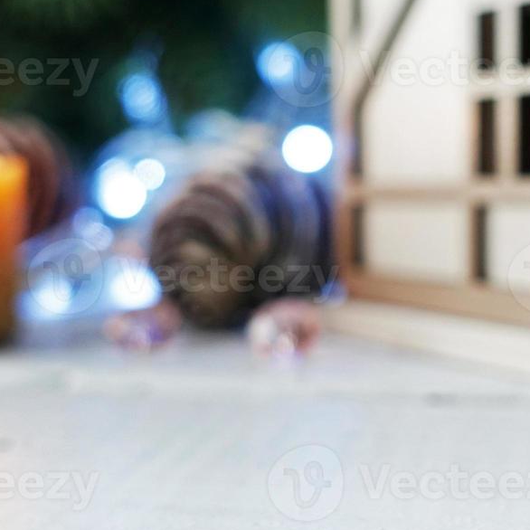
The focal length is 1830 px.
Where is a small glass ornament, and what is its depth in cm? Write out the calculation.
Position in the image: (145, 327)
Opposite edges: (105, 335), (180, 318)
Apparent span = √((180 - 105)² + (335 - 318)²) = 77 px
True span ≈ 1.8 cm
Depth = focal length · true span / apparent span = 1830 · 1.8 / 77 = 42.8 cm
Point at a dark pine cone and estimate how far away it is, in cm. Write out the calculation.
Position in the image: (242, 242)
Opposite edges: (157, 274), (328, 210)
Apparent span = √((328 - 157)² + (274 - 210)²) = 183 px
True span ≈ 4.4 cm
Depth = focal length · true span / apparent span = 1830 · 4.4 / 183 = 44.0 cm
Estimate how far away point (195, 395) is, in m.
0.38
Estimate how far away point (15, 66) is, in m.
0.52
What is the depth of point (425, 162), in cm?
41.9
